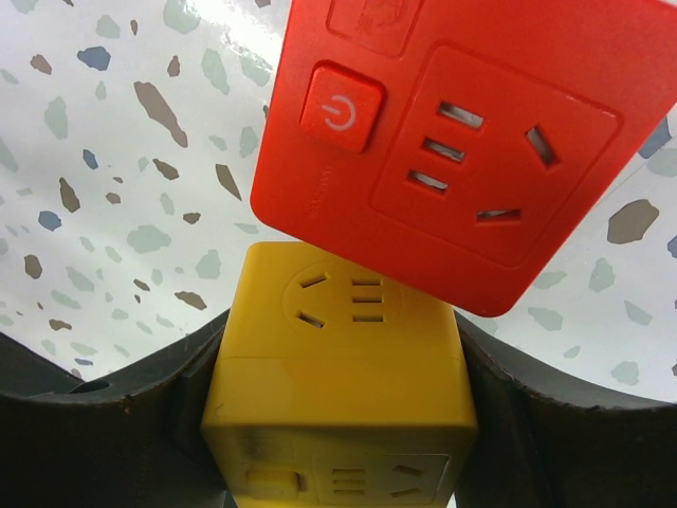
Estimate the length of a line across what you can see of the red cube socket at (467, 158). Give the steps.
Actual size ≈ 6.3 cm
Edges: (260, 158), (629, 158)
Size in the image = 629 - 260 = 369 px
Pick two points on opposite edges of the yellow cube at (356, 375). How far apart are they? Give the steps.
Actual size ≈ 5.6 cm
Edges: (214, 375), (467, 375)
Size in the image = 467 - 214 = 253 px
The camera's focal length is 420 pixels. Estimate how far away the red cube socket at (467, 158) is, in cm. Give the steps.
Distance from the camera = focal length × actual size / size in the image = 420 × 6.3 / 369 = 7.2 cm
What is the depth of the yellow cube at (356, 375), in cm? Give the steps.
Distance from the camera = focal length × actual size / size in the image = 420 × 5.6 / 253 = 9.3 cm
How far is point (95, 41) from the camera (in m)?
0.168
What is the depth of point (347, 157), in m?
0.076
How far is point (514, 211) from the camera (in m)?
0.075
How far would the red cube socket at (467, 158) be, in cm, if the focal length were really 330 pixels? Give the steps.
Distance from the camera = focal length × actual size / size in the image = 330 × 6.3 / 369 = 5.6 cm
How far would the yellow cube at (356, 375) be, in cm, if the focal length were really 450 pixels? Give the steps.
Distance from the camera = focal length × actual size / size in the image = 450 × 5.6 / 253 = 10.0 cm
